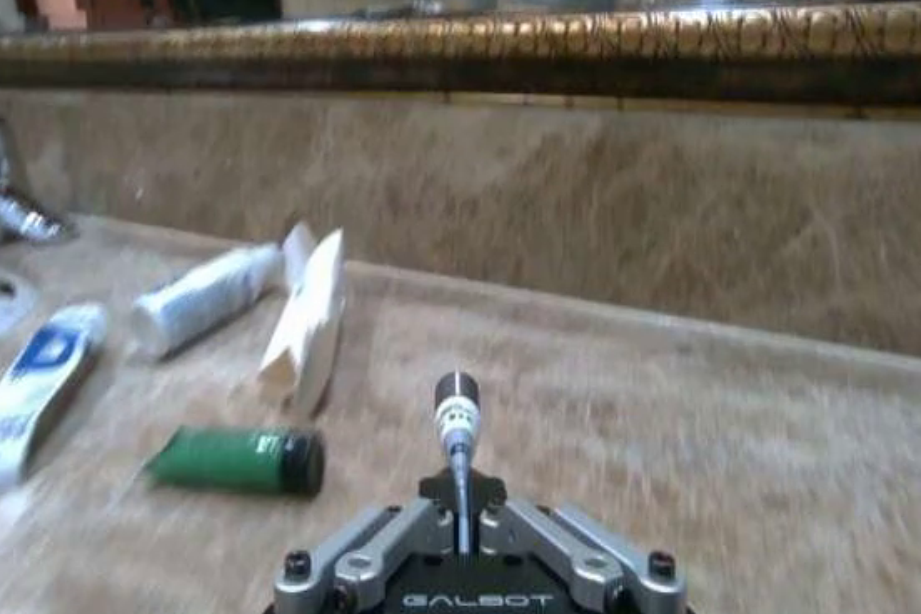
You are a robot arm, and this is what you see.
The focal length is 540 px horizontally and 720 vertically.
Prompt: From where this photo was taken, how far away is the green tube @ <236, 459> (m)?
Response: Approximately 0.297 m.

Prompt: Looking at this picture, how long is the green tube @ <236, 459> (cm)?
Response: close to 9.8 cm

